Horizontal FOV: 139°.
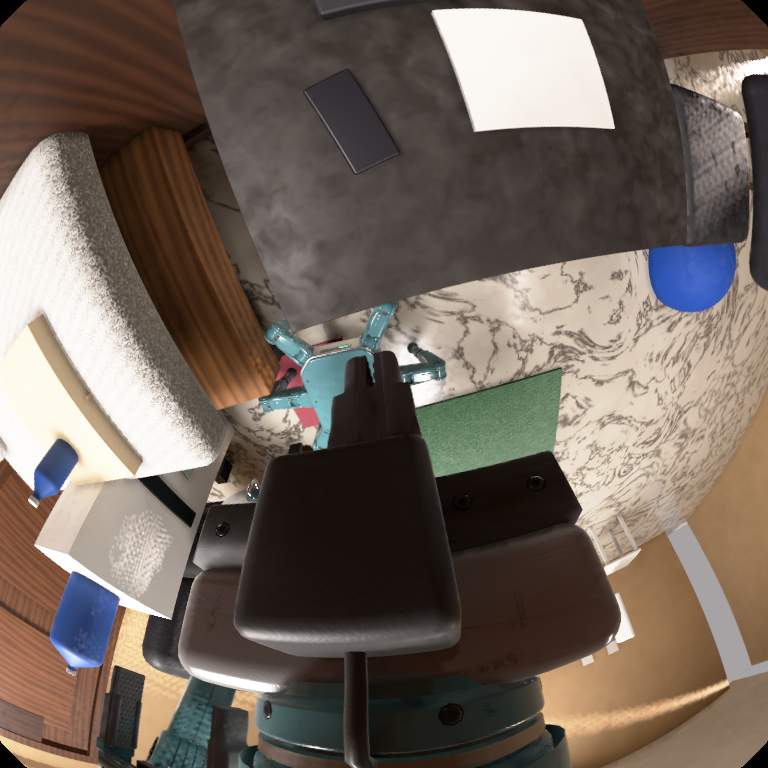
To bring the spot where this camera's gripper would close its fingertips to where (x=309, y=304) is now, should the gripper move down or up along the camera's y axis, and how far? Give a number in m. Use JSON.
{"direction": "up", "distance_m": 0.101}

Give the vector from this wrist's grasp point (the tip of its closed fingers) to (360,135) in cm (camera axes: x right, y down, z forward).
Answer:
(-2.2, -27.4, 11.9)

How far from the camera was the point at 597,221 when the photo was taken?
33.8 centimetres

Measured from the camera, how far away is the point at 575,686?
2216 millimetres

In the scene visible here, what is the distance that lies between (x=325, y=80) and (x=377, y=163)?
0.125m

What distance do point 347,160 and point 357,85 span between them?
3.82 inches

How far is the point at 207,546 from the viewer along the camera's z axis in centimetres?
6.5

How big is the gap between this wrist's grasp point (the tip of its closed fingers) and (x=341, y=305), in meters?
0.270

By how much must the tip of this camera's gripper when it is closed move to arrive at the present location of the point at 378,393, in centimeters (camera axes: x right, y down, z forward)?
(0.2, 0.7, -3.6)

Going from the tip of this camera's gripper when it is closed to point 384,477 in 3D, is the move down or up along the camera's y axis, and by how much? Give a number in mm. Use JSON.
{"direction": "down", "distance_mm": 18}

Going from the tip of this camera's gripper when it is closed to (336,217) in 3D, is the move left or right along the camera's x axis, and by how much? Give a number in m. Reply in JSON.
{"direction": "left", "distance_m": 0.053}

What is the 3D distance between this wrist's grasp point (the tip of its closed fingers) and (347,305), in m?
0.269

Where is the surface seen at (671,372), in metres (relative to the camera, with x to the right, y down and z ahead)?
(1.882, -0.075, 1.464)

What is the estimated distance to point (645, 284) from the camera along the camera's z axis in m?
1.141

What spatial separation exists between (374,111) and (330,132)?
0.055m

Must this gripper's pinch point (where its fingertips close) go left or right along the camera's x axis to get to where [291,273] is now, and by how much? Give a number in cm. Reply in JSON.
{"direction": "left", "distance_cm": 11.4}

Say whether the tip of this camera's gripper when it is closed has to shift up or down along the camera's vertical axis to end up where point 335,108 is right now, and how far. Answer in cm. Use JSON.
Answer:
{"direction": "up", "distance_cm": 30.3}

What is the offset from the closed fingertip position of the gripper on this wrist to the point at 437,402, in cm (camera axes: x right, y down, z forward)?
(25.3, 9.0, 130.0)

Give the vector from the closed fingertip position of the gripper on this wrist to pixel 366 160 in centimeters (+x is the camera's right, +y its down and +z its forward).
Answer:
(-1.6, -24.9, 13.6)

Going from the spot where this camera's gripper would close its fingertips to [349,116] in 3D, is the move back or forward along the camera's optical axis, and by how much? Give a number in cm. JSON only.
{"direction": "forward", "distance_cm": 10.4}
